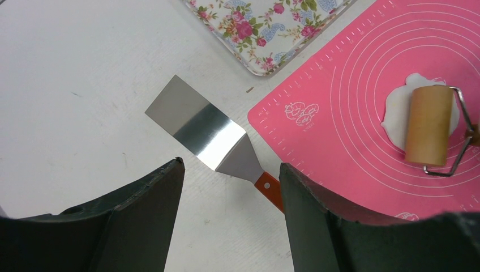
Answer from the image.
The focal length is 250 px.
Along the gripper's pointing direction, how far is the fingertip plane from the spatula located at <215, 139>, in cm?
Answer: 13.6
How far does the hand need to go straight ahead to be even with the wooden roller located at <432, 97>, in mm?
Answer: 142
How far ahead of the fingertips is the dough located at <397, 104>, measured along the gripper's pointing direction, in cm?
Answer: 16.5
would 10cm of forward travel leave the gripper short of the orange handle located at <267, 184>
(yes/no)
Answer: No
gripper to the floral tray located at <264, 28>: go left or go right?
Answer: right
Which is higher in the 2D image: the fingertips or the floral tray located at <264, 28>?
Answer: The floral tray located at <264, 28>
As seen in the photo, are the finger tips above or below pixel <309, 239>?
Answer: Above
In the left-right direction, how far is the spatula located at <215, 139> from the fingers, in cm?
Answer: left: 2.8
